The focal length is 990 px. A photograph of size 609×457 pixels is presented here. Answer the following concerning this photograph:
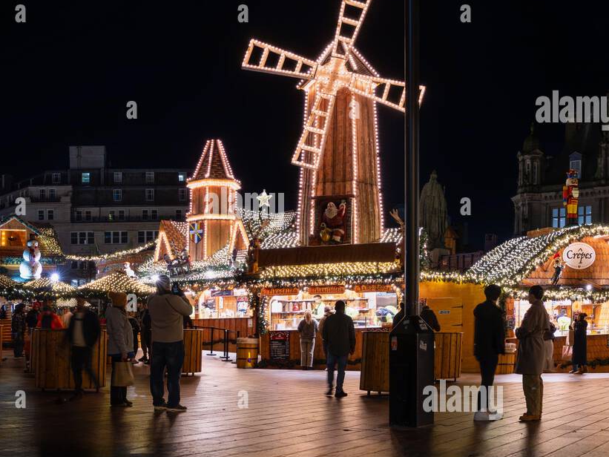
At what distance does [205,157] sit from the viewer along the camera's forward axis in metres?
43.9

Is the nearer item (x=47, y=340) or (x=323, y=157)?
(x=47, y=340)

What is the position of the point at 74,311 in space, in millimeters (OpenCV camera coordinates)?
(-3569, 1284, 15106)

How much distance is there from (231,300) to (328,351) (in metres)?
19.5

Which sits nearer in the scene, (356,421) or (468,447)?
(468,447)

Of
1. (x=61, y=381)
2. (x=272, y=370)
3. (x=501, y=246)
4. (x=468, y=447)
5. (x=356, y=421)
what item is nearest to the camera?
(x=468, y=447)

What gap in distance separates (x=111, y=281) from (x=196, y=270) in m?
3.52

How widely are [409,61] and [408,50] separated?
0.42 feet

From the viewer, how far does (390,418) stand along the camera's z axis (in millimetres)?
11484

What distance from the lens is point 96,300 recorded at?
36895 millimetres

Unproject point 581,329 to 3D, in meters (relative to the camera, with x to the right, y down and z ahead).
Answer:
(7.13, 2.59, 25.83)

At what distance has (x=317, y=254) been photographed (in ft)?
97.2

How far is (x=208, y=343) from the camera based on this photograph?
117 ft

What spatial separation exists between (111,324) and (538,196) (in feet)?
209

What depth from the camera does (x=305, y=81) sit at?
3571cm

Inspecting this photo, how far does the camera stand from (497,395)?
16740mm

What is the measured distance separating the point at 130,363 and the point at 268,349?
1299cm

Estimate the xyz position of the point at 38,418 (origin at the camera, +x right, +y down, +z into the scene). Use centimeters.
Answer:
(-319, 229, 1166)

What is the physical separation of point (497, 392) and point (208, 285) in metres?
18.1

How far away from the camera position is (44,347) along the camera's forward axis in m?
16.0

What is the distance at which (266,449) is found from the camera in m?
9.31

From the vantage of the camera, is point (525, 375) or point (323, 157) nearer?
point (525, 375)

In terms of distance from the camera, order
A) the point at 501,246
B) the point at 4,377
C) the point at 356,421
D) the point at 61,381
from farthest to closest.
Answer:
the point at 501,246, the point at 4,377, the point at 61,381, the point at 356,421
